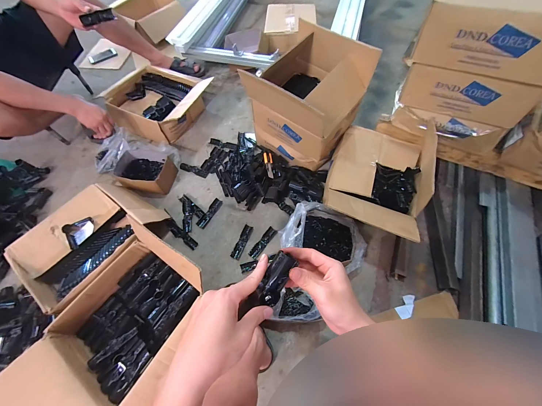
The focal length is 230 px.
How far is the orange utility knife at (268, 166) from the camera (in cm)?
92.9
